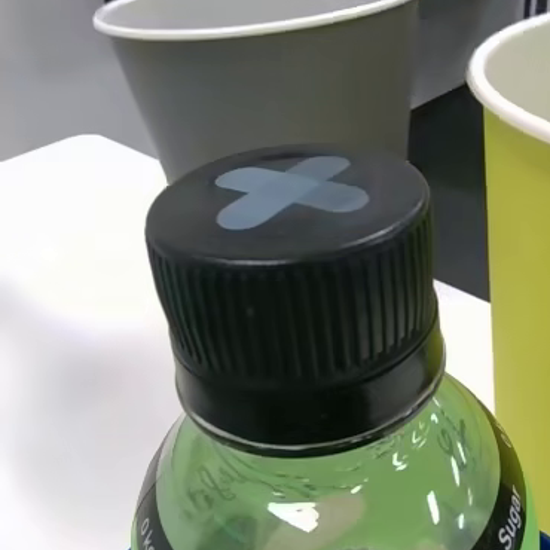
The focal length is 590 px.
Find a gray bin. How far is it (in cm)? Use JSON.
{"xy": [207, 69], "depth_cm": 30.6}
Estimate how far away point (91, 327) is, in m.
0.49
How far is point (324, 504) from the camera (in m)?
0.08
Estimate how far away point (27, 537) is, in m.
0.34
